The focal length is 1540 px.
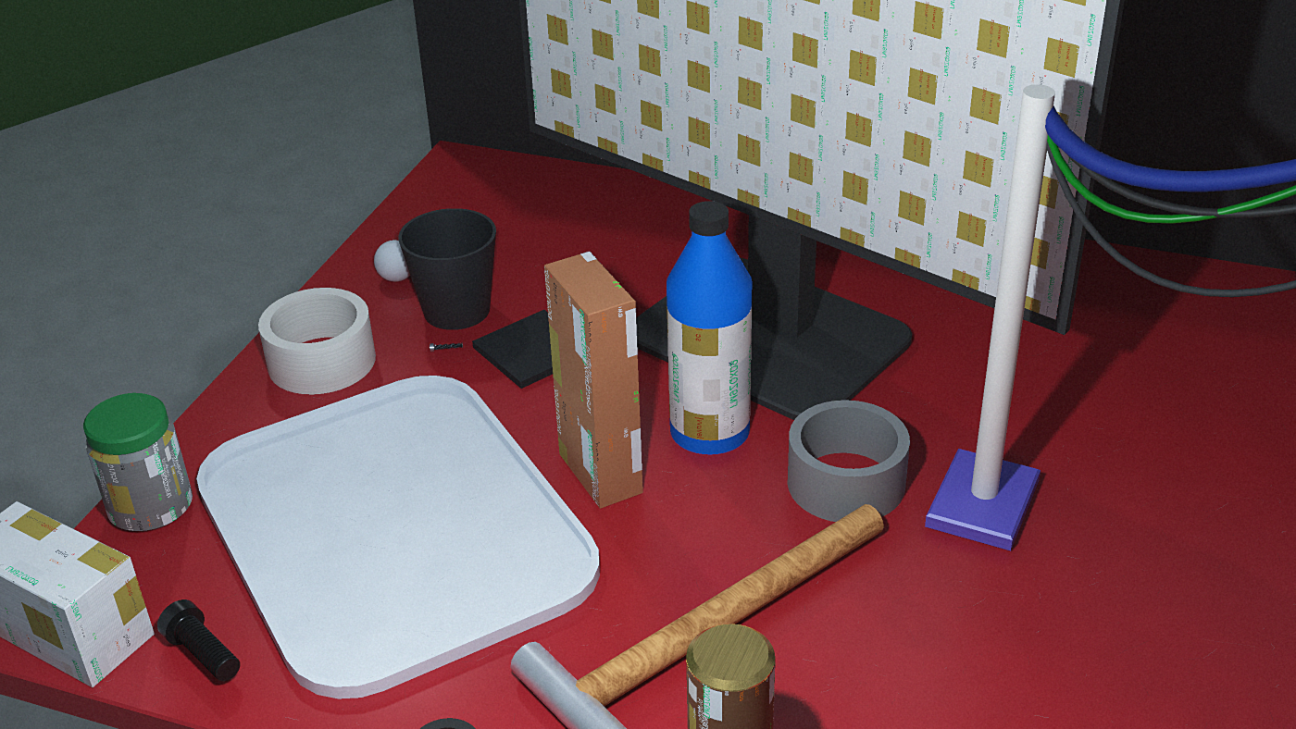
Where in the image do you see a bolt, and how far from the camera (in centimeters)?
(197, 638), 108.9 centimeters

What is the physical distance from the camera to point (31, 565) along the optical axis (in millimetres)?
1074

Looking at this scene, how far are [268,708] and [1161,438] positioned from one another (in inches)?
29.01

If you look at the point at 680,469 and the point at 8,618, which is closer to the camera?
the point at 8,618

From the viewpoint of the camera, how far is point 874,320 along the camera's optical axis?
1401 mm

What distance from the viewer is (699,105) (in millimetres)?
1306

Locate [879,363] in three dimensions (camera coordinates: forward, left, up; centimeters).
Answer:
(134.9, -20.3, 0.1)

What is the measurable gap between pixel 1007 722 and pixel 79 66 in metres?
2.920

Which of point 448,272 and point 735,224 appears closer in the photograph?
point 448,272

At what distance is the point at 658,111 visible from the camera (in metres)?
1.341

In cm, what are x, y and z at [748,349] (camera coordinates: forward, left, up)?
(123.2, -8.0, 1.2)

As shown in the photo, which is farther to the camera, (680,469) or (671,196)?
(671,196)

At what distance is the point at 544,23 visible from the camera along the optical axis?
137.9 centimetres

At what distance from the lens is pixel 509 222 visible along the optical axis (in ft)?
5.165

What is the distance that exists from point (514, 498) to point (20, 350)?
5.752ft

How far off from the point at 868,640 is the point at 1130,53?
0.627 meters

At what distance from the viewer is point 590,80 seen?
1.377 m

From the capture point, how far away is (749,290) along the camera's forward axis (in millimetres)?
1199
